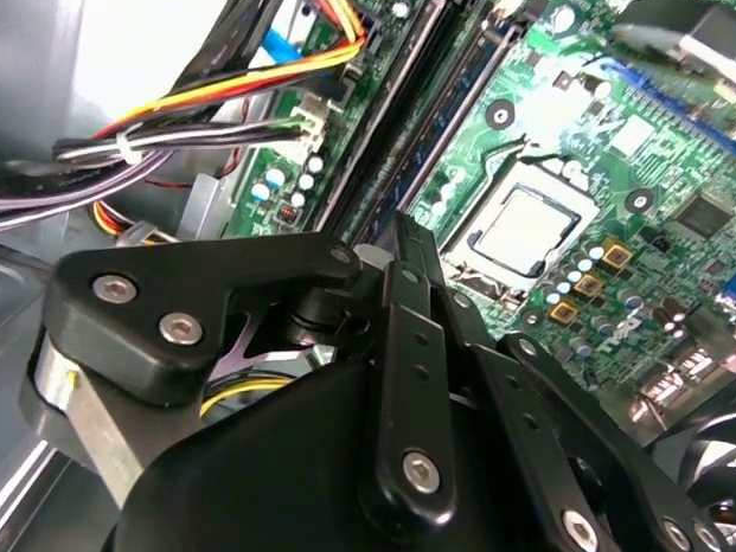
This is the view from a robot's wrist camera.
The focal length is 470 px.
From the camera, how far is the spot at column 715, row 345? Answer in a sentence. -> From the lens, the spot at column 715, row 345 is about 0.22 m away.
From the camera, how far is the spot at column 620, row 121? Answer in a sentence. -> From the lens, the spot at column 620, row 121 is about 0.19 m away.
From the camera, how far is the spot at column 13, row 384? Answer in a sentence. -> From the lens, the spot at column 13, row 384 is about 0.14 m away.
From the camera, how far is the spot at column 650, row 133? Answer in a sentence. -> From the lens, the spot at column 650, row 133 is about 0.19 m away.
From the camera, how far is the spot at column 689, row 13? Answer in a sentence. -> From the lens, the spot at column 689, row 13 is about 0.11 m away.
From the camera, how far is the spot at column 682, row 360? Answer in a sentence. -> From the lens, the spot at column 682, row 360 is about 0.25 m away.
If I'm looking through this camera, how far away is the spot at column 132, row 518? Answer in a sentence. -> Looking through the camera, the spot at column 132, row 518 is about 0.05 m away.
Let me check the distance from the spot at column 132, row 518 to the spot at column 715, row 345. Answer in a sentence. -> Taking depth into account, the spot at column 132, row 518 and the spot at column 715, row 345 are 0.26 m apart.
